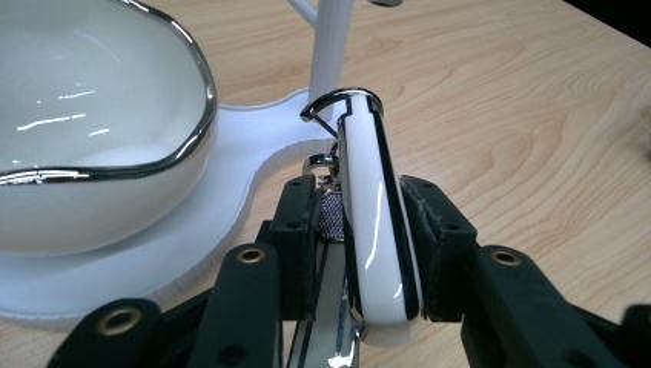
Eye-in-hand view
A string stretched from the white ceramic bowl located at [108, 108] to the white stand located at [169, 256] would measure 9.8 cm.
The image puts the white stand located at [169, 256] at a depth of 17.6 cm.
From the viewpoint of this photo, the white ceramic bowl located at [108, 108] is 19.7 cm away.
